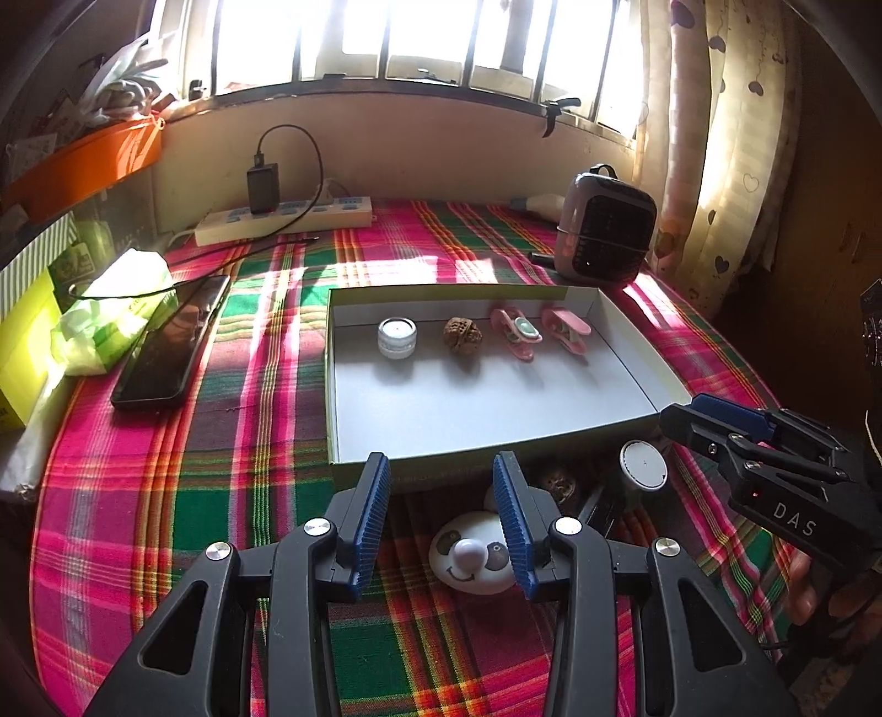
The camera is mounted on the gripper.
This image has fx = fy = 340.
1. Is the dark phone less or more of a hazard to an arm working on the left side of the view than to one on the right?
more
2. If you moved straight from the lens to each object at the same pace, which trip, to the white smiley-face toy or the dark phone, would be slower?
the dark phone
3. With y growing downward, would a filter keeping objects whose y is smaller than the y of the white smiley-face toy keep the dark phone?
yes
4. Copying the photo's arrangement of the dark phone and the white smiley-face toy onto a shelf, which side would the dark phone occupy, right or left?
left
5. If the lens is focused on the white smiley-face toy, should I tell the photographer to turn the focus farther or nearer to sharpen the dark phone?
farther
